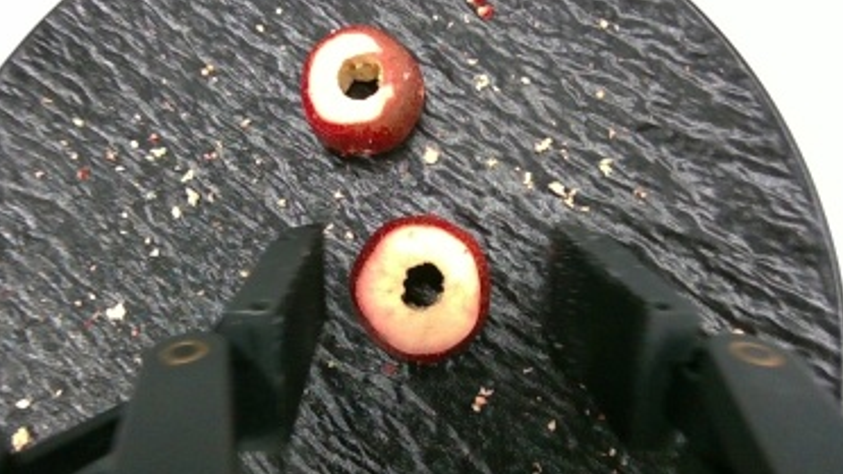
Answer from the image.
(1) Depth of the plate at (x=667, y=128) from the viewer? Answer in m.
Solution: 0.110 m
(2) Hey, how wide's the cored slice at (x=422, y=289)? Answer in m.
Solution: 0.028 m
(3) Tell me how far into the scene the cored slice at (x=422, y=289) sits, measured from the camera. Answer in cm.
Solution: 10.5 cm
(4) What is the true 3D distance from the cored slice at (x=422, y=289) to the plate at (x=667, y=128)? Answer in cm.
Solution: 6.6 cm
